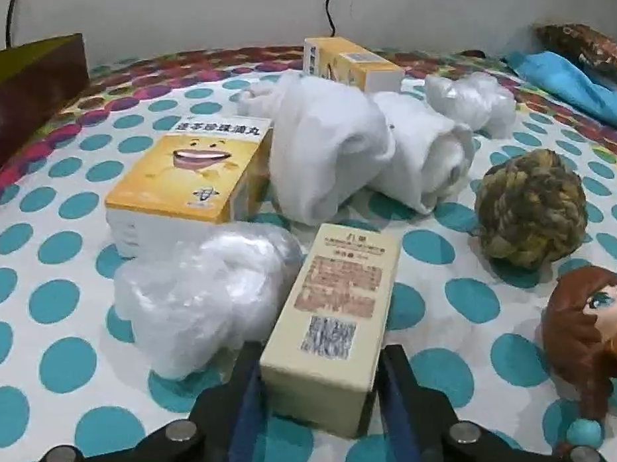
Does the QR code have to move farther from or closer to the camera to get to the yellow box at (190, 179)?
farther

In the picture, would the QR code be moved right or left to get to the yellow box at (190, 179)?
left

Considering only the image's vertical axis, to reach the yellow box at (190, 179), which way does the QR code need to move?
up

width of the QR code less than 28 millimetres?
Yes.

